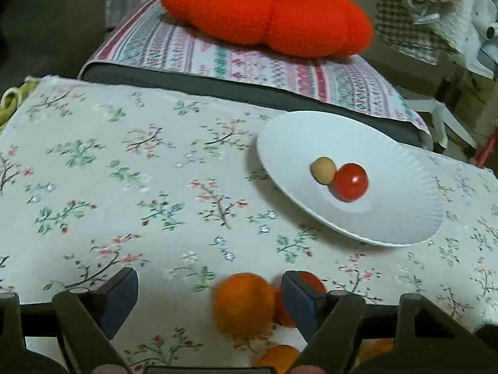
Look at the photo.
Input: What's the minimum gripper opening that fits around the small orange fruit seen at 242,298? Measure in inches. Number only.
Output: 1.5
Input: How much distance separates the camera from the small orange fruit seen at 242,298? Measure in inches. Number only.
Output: 7.9
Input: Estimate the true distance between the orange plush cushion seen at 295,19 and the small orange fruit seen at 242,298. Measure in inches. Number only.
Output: 15.0
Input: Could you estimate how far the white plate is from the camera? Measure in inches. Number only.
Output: 12.4
